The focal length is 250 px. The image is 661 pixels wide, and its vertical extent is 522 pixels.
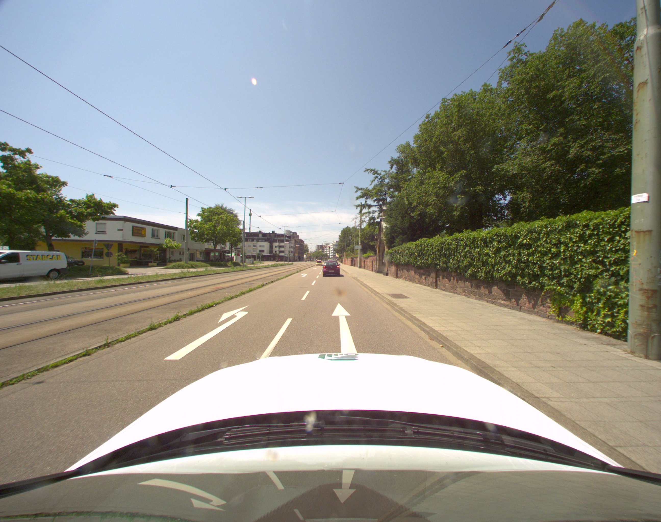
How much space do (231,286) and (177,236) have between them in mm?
39967

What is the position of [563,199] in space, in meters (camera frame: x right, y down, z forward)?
(11.28, -2.95, 12.22)

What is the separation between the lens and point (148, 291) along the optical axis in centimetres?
1111

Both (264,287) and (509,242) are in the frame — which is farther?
(264,287)

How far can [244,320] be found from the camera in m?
6.27

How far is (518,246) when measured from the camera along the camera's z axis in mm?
6336

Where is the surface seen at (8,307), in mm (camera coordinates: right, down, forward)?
(-9765, 1425, 7398)

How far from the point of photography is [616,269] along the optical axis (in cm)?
420

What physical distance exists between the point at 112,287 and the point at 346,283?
1230 cm

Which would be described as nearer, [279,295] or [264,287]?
[279,295]

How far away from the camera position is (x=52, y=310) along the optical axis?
705cm

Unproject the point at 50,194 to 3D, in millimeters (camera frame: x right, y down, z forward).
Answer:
(-22790, -5170, 19808)

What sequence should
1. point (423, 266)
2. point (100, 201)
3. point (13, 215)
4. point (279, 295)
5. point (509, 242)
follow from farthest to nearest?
point (100, 201) → point (13, 215) → point (423, 266) → point (279, 295) → point (509, 242)

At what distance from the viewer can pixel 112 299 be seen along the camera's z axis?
351 inches

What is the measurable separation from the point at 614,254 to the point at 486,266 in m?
3.55

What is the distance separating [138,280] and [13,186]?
42.4 feet

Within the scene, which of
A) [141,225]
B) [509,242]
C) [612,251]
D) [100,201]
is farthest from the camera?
[141,225]

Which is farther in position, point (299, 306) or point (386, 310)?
point (299, 306)

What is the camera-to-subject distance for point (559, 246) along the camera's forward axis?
527cm

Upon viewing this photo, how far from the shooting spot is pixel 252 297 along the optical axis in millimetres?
10250

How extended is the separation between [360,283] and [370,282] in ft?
1.96

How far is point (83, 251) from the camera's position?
3573 cm

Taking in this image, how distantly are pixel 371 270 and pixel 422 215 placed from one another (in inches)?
504
